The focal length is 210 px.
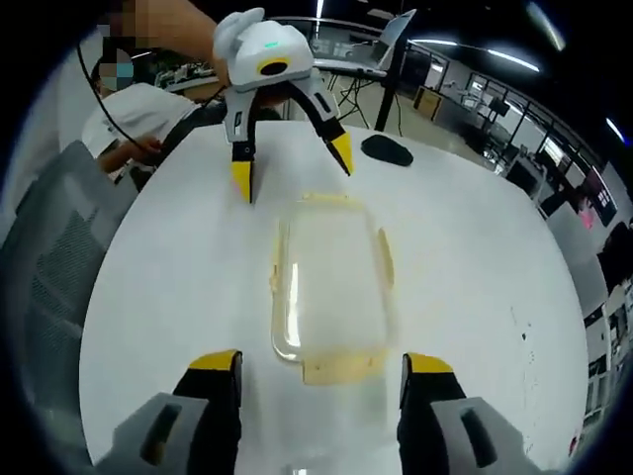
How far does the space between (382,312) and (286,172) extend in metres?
0.227

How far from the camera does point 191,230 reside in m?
0.210

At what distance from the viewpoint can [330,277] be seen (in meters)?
0.198

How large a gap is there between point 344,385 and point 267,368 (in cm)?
6.4

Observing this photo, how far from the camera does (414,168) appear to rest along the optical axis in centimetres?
35.1

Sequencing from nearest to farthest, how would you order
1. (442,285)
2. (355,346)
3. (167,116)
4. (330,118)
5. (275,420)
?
(275,420), (355,346), (330,118), (442,285), (167,116)

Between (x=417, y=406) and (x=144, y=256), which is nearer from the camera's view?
(x=417, y=406)

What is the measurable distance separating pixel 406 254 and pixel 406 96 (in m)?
6.190

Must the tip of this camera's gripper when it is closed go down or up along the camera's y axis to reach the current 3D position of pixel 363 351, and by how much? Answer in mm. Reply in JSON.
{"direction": "down", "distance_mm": 29}

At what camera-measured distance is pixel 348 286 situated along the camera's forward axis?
19.5cm

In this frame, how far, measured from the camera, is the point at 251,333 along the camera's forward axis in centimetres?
15.9

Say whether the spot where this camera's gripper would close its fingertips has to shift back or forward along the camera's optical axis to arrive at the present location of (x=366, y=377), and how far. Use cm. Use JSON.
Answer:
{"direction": "forward", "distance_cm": 2.1}

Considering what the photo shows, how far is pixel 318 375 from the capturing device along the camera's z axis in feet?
0.474

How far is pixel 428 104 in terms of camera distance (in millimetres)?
3247

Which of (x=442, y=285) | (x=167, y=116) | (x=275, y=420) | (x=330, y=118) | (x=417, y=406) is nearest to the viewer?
(x=417, y=406)

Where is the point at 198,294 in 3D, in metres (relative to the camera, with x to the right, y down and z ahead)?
(-0.112, 0.039, 0.170)

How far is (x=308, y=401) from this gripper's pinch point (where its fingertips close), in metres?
0.064

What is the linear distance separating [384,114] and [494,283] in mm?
681

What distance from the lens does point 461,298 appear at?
201 mm

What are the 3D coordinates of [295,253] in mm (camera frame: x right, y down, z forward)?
(-23, 1, 209)

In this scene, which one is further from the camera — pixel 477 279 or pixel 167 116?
pixel 167 116

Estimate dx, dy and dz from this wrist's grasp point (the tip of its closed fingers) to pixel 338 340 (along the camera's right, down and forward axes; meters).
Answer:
(0.006, 0.019, 0.037)

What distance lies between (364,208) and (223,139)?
12.36 inches

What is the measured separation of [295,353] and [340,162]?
0.197 metres

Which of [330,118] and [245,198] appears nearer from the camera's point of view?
[330,118]

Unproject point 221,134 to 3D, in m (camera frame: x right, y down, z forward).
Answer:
(-0.206, -0.253, 0.357)

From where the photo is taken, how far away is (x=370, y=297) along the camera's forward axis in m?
0.191
